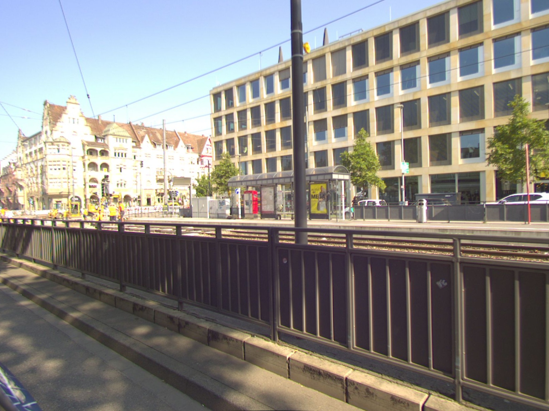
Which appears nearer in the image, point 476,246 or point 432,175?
point 476,246

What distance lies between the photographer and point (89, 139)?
78562 millimetres

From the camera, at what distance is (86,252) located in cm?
550

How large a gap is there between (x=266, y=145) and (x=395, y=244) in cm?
3747

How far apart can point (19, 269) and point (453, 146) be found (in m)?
33.7

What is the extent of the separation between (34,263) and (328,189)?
49.4 ft

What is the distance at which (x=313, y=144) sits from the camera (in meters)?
42.4

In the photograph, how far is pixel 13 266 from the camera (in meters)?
7.91

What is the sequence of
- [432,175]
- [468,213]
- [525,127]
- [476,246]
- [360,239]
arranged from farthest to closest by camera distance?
1. [432,175]
2. [525,127]
3. [468,213]
4. [360,239]
5. [476,246]

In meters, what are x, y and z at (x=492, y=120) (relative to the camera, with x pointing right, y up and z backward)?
(18.95, 7.20, -29.78)

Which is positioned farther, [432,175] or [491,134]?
[432,175]

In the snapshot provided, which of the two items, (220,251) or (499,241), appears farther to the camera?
(499,241)

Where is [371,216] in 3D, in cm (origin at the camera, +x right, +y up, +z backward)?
(520, -57, -1828)

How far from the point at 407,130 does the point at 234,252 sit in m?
32.0

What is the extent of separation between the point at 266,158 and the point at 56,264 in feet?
136

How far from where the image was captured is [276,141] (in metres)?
46.1

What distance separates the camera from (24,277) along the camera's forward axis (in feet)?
22.2

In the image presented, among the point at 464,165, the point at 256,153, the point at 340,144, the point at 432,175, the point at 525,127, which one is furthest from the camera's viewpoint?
the point at 256,153

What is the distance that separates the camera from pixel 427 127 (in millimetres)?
33389

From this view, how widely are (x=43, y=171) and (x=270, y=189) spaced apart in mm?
76833

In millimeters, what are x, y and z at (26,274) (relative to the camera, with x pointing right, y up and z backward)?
(-5063, -1365, -6980)

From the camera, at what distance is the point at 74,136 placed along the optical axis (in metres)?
76.4

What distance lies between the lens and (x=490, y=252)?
9.02 m
